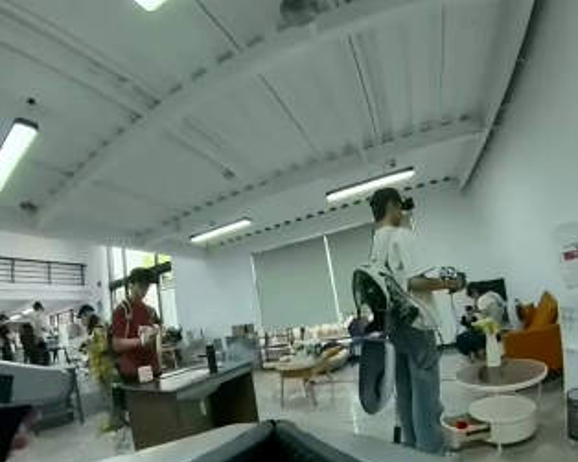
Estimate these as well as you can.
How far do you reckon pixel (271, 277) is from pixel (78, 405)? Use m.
3.636
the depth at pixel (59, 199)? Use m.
2.677
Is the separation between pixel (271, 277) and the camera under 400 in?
Yep
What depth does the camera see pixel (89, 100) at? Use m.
1.884
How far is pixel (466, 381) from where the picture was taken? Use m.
1.334
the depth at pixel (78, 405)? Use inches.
99.5
